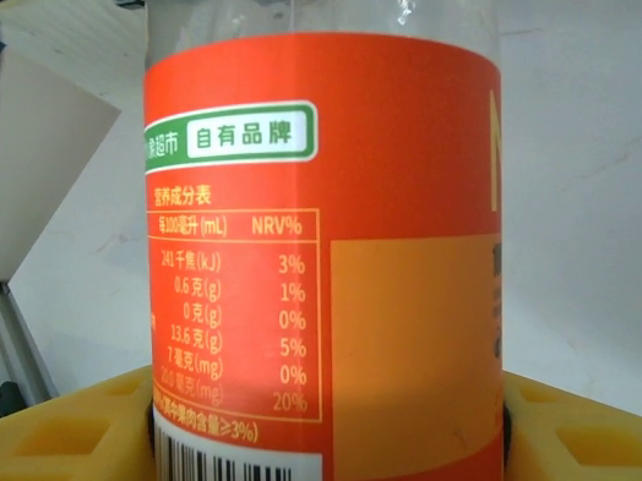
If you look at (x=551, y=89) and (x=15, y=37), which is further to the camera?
(x=15, y=37)

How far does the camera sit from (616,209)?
9.04 inches

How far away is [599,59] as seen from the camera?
0.865 feet

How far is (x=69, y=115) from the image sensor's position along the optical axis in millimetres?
616

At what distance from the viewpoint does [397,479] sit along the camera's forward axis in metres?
0.058

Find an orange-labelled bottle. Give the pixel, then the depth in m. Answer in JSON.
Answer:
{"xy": [341, 247], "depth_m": 0.056}

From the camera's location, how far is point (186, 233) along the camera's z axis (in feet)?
0.198

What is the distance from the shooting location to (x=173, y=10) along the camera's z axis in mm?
64

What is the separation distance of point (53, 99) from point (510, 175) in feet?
1.870

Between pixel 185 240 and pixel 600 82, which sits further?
pixel 600 82

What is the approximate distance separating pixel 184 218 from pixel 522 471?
62mm

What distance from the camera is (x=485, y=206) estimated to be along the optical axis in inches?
2.55

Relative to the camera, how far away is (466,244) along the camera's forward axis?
62mm

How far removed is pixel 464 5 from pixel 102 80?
1.371 feet

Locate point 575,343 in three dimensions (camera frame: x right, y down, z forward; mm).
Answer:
(116, 47, 219)

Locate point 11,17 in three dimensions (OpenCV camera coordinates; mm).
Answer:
(-224, -161, 341)

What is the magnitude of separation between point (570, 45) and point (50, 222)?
581mm

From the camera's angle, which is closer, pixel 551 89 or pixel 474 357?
pixel 474 357
